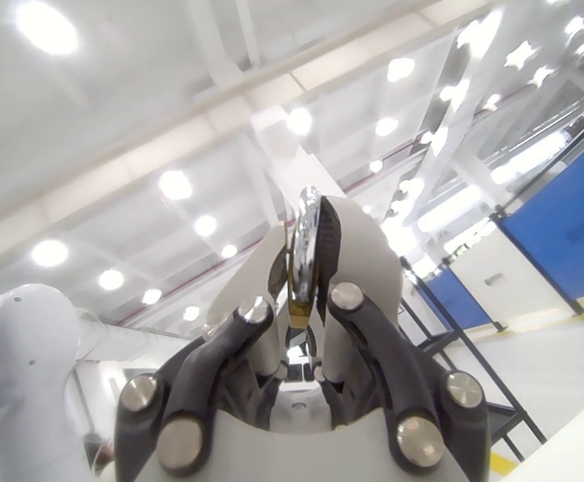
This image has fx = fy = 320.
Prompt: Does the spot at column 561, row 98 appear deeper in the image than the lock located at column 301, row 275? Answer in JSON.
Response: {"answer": true}

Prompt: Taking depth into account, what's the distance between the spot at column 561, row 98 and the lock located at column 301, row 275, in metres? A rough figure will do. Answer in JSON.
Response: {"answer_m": 7.88}

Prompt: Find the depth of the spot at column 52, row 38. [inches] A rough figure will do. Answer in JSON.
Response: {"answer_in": 108}

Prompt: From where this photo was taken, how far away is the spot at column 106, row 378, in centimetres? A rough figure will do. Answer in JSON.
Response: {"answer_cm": 616}

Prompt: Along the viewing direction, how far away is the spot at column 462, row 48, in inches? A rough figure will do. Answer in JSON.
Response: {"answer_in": 179}

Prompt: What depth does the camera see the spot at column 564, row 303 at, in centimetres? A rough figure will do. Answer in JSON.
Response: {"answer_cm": 281}

